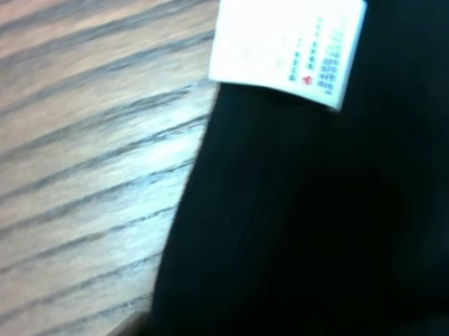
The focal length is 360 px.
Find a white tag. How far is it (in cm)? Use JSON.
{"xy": [286, 39], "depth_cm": 8.4}
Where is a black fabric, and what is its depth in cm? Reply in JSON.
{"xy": [383, 221], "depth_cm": 9.1}
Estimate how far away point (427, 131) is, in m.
0.09
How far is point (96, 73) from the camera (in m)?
0.10
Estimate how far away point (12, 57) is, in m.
0.10
